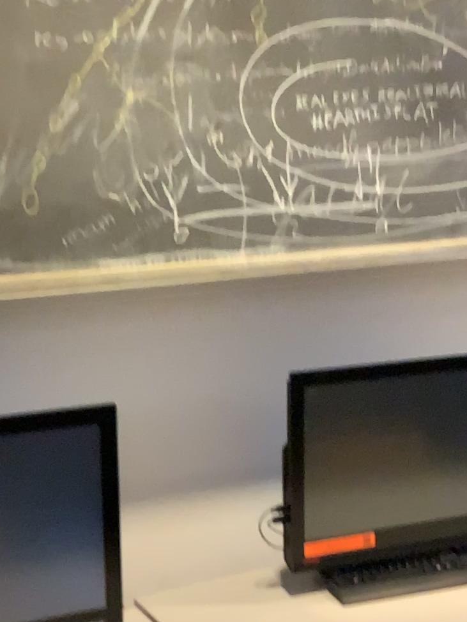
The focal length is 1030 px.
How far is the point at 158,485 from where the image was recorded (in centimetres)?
221

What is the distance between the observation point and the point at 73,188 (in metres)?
1.78

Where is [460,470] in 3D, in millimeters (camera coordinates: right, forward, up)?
(454, 2094, -321)

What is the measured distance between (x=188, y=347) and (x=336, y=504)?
469mm

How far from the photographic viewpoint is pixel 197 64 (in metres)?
1.86

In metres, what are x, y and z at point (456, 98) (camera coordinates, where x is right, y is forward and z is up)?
(0.46, 2.16, 0.44)

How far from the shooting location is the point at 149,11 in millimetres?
1809

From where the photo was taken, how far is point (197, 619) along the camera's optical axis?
74.1 inches

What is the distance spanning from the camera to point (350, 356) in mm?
2410

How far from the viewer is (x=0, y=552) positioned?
5.06 ft

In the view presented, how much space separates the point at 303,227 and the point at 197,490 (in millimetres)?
648

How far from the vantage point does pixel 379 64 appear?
2051 mm

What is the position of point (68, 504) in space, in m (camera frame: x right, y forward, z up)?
(-0.26, 1.58, -0.30)

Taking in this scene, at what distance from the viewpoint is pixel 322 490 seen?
1.97m
